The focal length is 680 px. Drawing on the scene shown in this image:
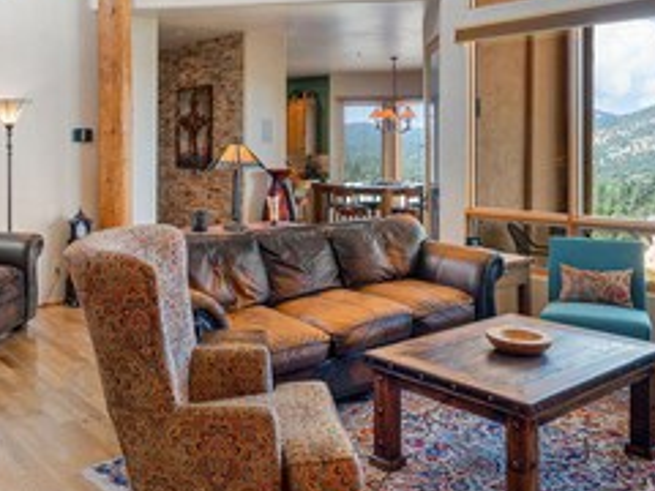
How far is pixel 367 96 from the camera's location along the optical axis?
12.3 m

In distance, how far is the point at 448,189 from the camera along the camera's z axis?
6026 mm

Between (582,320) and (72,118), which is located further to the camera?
(72,118)

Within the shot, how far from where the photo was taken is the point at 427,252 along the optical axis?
514 centimetres

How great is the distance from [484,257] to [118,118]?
3.26 m

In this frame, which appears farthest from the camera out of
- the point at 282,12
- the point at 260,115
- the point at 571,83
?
the point at 260,115

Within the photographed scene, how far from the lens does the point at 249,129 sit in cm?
793

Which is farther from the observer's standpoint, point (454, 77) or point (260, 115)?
point (260, 115)

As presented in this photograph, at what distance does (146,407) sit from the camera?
6.76 feet

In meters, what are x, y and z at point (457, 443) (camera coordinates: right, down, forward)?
(0.57, 0.89, 3.53)

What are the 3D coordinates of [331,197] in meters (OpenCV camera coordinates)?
(-0.01, -0.67, 8.68)

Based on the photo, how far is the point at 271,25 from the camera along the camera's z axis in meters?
7.43

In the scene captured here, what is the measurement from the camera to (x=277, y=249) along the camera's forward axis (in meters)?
4.45

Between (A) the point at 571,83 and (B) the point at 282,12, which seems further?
(B) the point at 282,12

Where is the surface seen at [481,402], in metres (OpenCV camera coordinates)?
(0.57, 0.57, 2.88)

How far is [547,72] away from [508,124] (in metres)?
0.51

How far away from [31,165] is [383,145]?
303 inches

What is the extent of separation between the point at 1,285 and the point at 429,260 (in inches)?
119

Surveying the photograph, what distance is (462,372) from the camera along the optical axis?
305 centimetres

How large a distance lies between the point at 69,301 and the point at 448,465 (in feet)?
12.9

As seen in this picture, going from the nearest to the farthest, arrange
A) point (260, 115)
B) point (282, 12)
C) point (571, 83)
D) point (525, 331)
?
point (525, 331), point (571, 83), point (282, 12), point (260, 115)

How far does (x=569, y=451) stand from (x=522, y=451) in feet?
2.89

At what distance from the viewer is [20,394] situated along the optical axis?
3847mm
